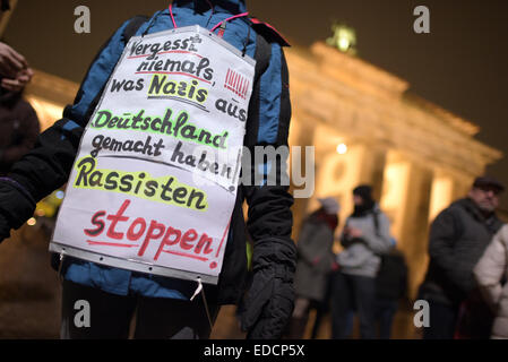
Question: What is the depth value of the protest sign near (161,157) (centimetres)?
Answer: About 126.2 cm.

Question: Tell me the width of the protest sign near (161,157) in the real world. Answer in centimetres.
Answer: Maybe 39.1 cm.

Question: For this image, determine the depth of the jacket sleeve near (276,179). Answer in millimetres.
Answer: I'd estimate 1374 mm.

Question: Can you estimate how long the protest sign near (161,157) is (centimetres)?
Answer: Looks like 61.4 cm.

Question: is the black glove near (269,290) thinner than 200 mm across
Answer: yes

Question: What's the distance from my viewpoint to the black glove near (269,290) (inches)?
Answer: Approximately 49.2 in.

